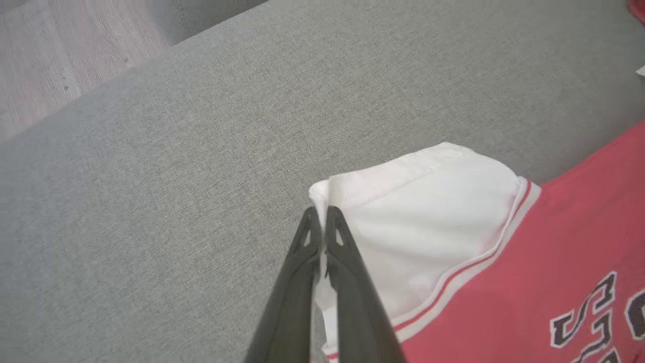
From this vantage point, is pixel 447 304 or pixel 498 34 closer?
pixel 447 304

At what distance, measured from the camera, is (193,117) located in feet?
0.611

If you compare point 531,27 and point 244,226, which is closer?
point 244,226

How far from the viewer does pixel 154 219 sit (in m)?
0.168

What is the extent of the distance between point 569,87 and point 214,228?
30.2 cm

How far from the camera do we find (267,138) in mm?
180

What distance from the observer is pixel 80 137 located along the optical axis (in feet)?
0.611

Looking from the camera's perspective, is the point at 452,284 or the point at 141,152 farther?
the point at 141,152

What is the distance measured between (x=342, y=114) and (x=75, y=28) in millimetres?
883

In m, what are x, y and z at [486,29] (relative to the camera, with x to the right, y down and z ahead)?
(0.141, -0.141, 0.205)

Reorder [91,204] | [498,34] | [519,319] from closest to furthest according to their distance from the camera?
[519,319], [91,204], [498,34]

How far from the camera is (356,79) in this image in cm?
19.1

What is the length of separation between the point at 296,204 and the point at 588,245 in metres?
0.196

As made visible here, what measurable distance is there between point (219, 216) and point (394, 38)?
197mm

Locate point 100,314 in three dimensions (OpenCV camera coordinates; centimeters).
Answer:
(-14.7, 8.0, 15.5)

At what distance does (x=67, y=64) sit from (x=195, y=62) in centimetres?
70.3

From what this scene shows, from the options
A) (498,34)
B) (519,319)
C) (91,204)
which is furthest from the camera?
(498,34)

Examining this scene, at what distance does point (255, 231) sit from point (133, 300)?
0.091 m

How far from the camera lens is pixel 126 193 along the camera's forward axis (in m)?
0.172

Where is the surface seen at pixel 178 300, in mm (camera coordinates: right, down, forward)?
(-94, 70, 157)

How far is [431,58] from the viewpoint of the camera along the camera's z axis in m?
0.196

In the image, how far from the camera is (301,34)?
0.206 metres

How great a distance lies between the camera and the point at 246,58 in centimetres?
20.0
